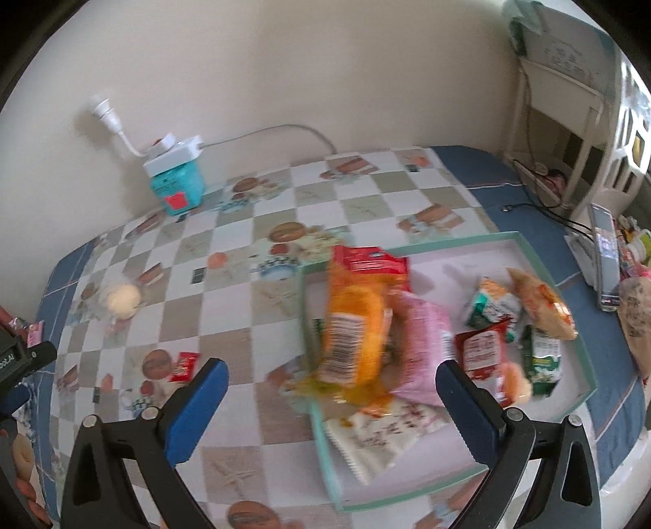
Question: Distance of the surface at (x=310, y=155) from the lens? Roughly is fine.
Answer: 45 cm

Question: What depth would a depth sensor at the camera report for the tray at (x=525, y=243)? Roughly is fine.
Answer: 25 cm

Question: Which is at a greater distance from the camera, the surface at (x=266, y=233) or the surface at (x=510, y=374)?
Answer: the surface at (x=266, y=233)

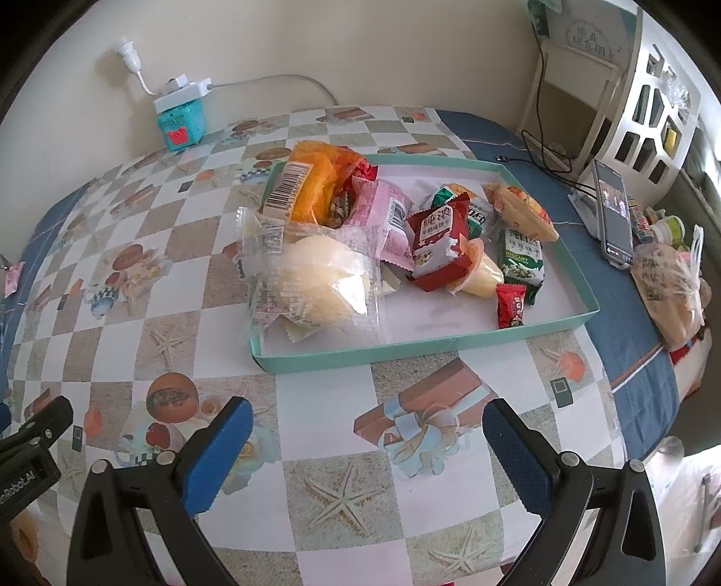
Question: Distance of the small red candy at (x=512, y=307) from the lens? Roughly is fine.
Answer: 20 cm

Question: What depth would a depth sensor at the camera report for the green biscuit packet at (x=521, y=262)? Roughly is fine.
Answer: 21 cm

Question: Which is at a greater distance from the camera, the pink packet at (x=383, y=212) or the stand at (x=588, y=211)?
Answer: the stand

